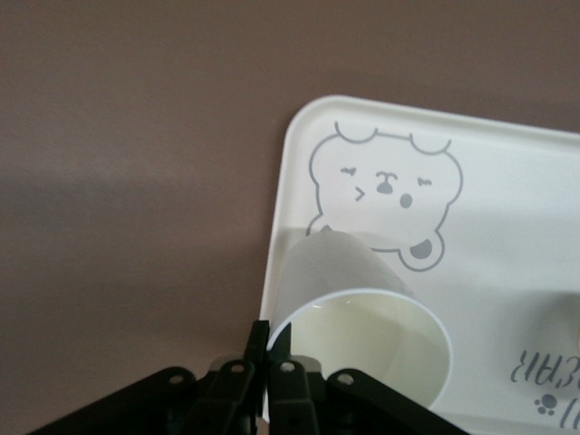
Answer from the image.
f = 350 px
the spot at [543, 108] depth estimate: 9.2 inches.
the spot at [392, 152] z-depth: 9.0 inches.
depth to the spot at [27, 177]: 9.0 inches.
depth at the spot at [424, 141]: 9.0 inches.
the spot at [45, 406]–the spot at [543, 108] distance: 15.4 inches.
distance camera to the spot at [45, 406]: 9.4 inches.
